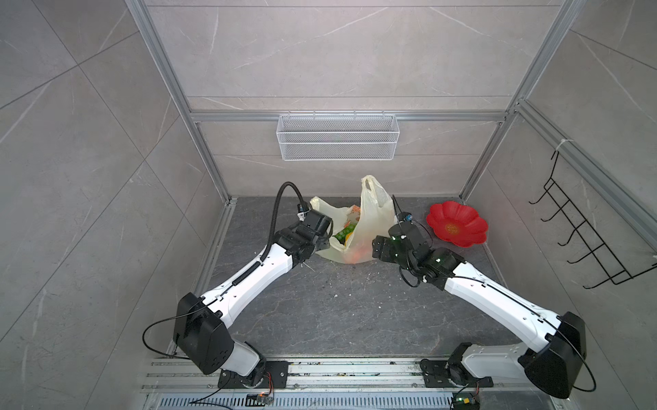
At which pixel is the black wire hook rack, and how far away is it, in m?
(617, 273), 0.592 m
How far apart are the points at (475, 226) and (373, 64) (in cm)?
78.3
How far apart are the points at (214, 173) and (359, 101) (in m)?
0.697
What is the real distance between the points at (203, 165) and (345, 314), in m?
0.848
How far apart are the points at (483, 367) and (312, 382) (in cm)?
46.7
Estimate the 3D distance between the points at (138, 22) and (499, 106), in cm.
119.3
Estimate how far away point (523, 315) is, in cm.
43.5
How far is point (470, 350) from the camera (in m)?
0.646
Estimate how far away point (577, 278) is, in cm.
69.7
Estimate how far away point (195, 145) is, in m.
1.000
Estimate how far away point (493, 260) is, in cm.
106.8
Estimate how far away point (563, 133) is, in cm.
74.0
